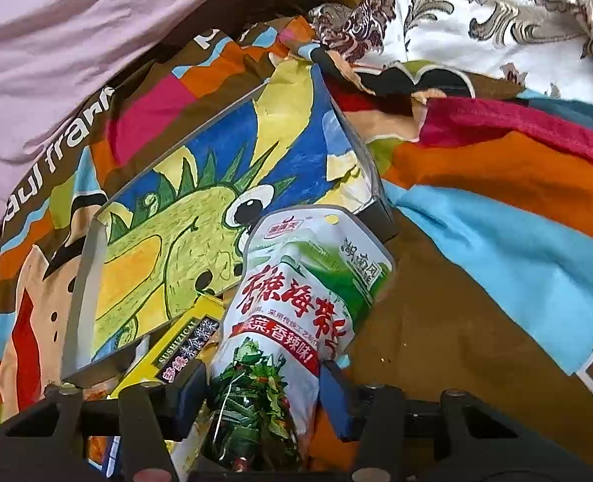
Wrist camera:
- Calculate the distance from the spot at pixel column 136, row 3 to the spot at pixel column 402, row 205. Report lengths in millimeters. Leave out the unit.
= 558
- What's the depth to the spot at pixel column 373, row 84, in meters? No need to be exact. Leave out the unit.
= 0.28
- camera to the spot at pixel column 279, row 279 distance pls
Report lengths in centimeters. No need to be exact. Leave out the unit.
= 15
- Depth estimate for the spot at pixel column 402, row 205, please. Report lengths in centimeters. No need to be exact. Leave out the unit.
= 23
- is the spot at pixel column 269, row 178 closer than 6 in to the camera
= no
